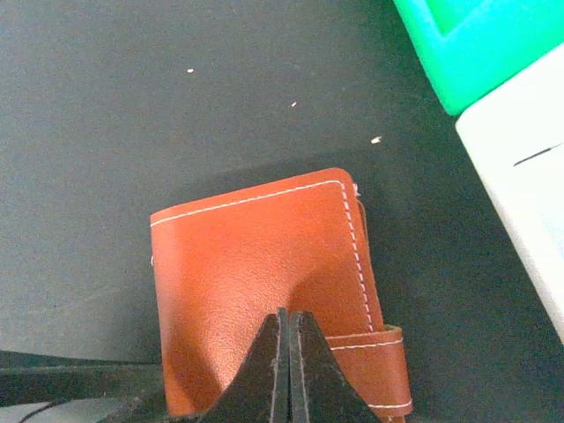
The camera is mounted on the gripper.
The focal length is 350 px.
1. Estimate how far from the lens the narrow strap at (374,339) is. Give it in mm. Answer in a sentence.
By my estimate, the narrow strap at (374,339) is 91 mm from the camera.
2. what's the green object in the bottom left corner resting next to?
The green object is actually in the top right corner, next to a white object.
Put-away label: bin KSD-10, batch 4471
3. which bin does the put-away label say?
Bin KSD-10
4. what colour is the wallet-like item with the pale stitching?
It's orange-red.
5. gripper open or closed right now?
It looks closed, with the black fingertips together at the bottom of the view.
